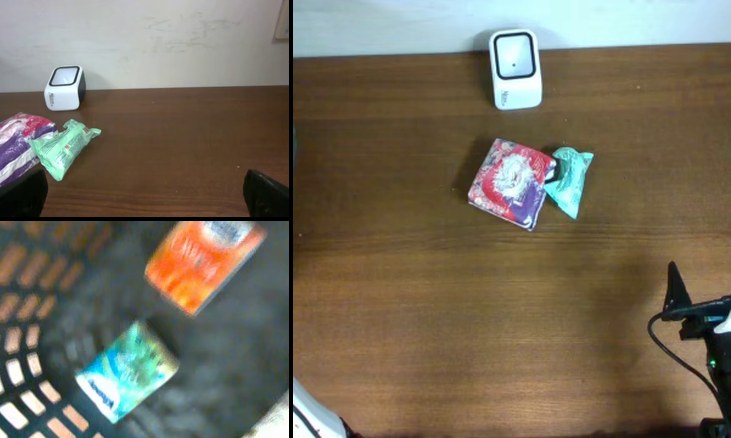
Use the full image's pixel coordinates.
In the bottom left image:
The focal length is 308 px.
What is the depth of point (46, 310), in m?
0.253
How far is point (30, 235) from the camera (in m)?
0.172
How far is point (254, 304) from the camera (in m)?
0.247
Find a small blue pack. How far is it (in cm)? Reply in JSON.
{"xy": [128, 369], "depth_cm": 24.4}
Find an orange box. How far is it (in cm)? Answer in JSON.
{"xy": [203, 249], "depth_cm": 21.9}
